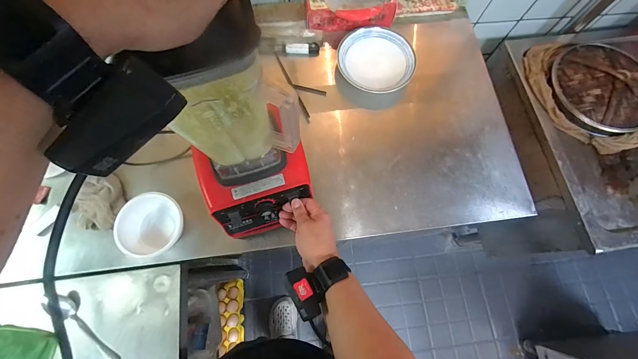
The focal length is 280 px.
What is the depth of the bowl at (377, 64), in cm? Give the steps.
Endpoints: (337, 59), (415, 59)
Physical size ≈ 20.3 cm
Apparent size = 415 − 337 = 78 px
Distance from the camera = focal length × physical size ÷ apparent size = 280 × 20.3 ÷ 78 = 72.9 cm
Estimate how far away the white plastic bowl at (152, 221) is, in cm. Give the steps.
Endpoints: (113, 225), (183, 225)
Physical size ≈ 14.8 cm
Apparent size = 183 − 113 = 70 px
Distance from the camera = focal length × physical size ÷ apparent size = 280 × 14.8 ÷ 70 = 59.2 cm
